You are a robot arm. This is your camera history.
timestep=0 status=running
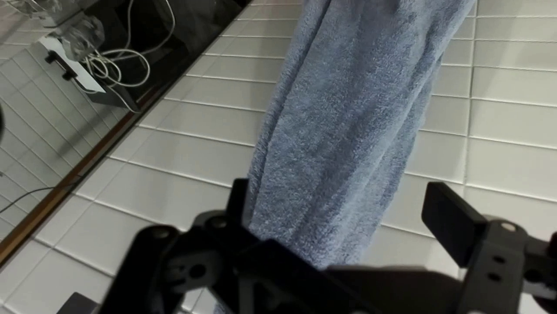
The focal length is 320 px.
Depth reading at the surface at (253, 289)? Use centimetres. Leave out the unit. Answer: 9.3
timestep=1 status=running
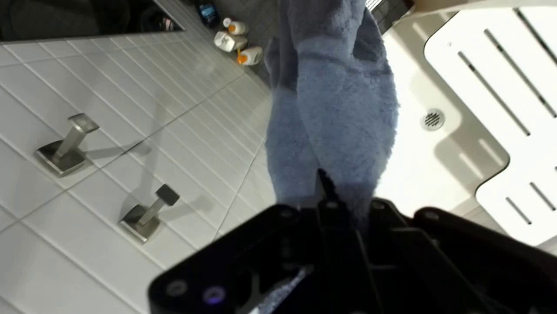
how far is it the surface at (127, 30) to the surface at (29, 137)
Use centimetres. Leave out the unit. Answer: 121.1
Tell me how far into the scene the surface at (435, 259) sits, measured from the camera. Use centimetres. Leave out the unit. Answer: 9.0
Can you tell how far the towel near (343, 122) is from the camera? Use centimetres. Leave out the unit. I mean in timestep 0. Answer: 28.7
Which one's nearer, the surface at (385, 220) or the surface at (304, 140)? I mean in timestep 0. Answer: surface at (304, 140)
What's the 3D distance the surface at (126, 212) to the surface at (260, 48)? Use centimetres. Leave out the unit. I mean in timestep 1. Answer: 127.0
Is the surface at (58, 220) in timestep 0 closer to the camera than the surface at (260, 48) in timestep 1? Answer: Yes
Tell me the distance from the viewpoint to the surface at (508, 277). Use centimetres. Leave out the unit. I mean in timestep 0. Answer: 8.4
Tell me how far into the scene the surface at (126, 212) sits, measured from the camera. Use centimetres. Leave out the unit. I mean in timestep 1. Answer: 50.0
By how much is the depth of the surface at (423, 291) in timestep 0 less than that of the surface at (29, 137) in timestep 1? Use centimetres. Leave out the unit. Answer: 38.0
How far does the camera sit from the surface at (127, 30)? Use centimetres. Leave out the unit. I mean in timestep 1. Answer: 148.5
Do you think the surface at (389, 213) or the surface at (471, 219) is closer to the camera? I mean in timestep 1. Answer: surface at (389, 213)
